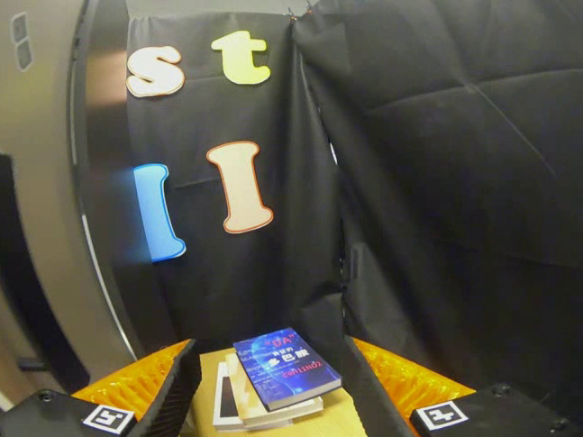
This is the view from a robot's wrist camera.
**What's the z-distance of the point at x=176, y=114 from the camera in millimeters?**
767 mm

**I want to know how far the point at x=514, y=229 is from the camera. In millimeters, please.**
429 mm

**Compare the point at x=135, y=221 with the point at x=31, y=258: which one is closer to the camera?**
the point at x=31, y=258

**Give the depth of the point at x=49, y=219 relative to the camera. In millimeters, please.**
235 mm

